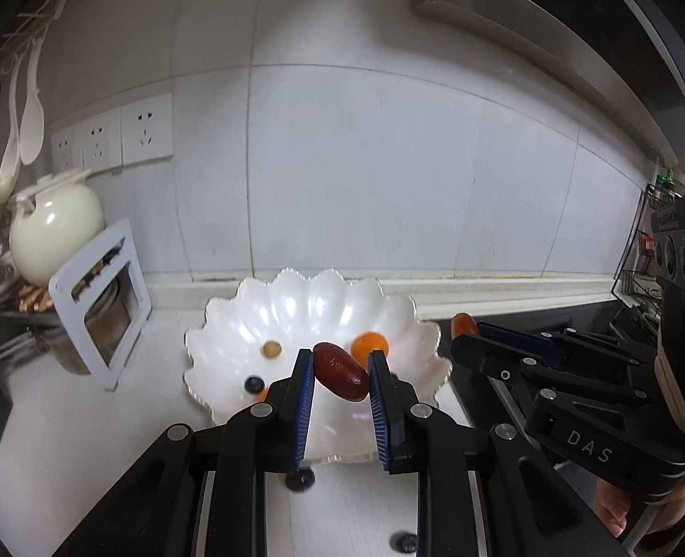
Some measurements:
**If I'm looking through this camera, how far away is the surface at (x=194, y=230) (centimetres)?**
~36.8 cm.

**I'm trying to figure out if the surface at (x=193, y=363) or the surface at (x=332, y=340) is closer to the camera. Which?**
The surface at (x=193, y=363).

**between the surface at (x=402, y=302) and the surface at (x=434, y=410) which is further from camera**
The surface at (x=402, y=302).

**Depth to the surface at (x=283, y=362), please. Give it in centimetres.**
~33.3 cm.

**From this vantage point, how far off is the surface at (x=319, y=278) (centimetres)?**
~40.9 cm.

**What is the Euclidean distance between the surface at (x=402, y=302) and the surface at (x=332, y=340) (centimetres)?**
~10.8 cm.

